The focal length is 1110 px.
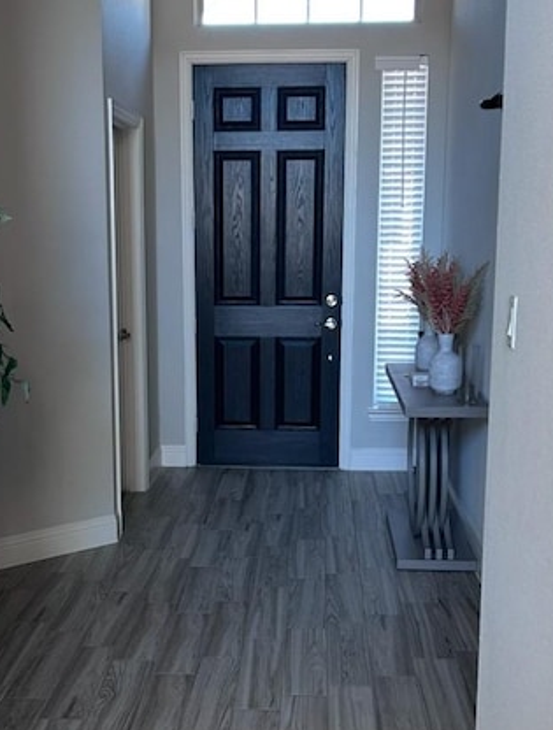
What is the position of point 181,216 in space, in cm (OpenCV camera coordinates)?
(-52, -80, 609)

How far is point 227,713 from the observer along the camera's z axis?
3.16 meters

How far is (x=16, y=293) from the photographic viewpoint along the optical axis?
4.45 m

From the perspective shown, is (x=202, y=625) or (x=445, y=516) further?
(x=445, y=516)

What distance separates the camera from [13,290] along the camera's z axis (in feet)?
14.6

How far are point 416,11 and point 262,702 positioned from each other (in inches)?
155

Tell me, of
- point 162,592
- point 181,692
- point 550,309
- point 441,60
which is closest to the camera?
point 550,309

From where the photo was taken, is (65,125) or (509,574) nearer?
(509,574)

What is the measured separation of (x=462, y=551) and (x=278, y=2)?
3.07m

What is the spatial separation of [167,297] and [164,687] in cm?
313

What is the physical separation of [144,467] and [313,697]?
8.63 feet

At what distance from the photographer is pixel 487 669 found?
2.52 metres

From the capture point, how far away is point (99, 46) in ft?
14.9

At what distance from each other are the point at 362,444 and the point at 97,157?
2375 millimetres

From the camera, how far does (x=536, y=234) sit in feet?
6.75

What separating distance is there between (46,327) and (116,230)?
1.06 meters

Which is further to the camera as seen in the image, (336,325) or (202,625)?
(336,325)

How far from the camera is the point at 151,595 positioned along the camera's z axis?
4.17 metres

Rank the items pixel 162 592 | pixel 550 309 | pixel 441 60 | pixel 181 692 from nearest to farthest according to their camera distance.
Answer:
pixel 550 309, pixel 181 692, pixel 162 592, pixel 441 60

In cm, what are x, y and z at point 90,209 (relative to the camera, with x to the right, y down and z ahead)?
(-77, -64, 463)

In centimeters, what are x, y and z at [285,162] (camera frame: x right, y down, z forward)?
(4, -108, 604)

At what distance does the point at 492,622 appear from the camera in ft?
8.12

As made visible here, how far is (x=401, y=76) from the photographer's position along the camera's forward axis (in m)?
5.92
